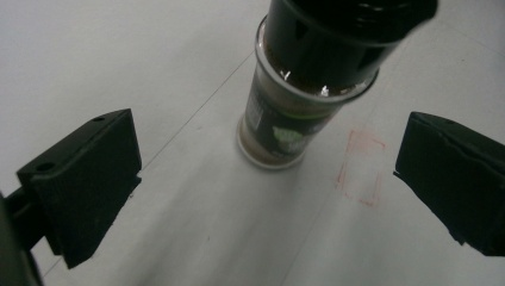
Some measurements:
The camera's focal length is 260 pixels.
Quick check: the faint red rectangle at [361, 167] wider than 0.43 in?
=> yes
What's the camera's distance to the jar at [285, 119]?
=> about 3.9 in
